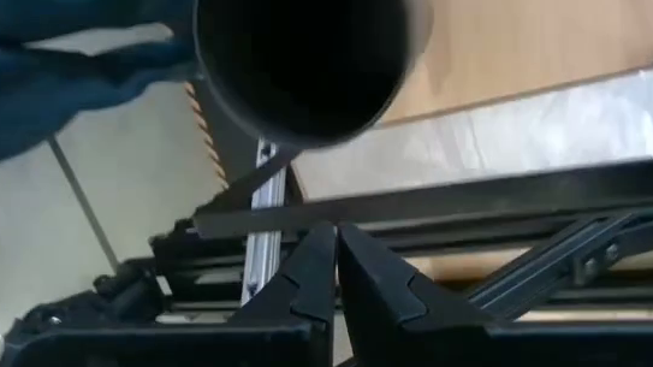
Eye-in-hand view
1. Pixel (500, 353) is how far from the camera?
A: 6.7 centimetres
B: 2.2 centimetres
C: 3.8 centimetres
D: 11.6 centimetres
C
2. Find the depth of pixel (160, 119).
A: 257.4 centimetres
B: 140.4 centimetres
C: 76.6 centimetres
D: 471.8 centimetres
B
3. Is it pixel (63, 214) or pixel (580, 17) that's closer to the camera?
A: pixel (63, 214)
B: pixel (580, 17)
B
